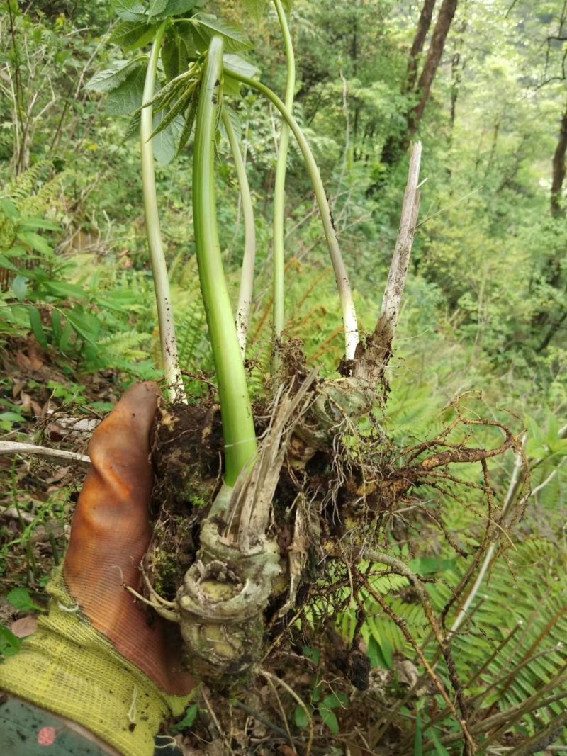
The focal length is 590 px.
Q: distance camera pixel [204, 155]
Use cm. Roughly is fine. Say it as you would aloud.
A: twenty-four centimetres
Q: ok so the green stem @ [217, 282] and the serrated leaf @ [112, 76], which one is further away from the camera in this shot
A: the serrated leaf
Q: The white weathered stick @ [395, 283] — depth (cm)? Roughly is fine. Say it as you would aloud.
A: twenty-seven centimetres
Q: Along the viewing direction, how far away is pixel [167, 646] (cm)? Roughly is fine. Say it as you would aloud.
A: twenty-four centimetres
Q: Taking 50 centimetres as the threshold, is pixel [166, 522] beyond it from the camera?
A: no
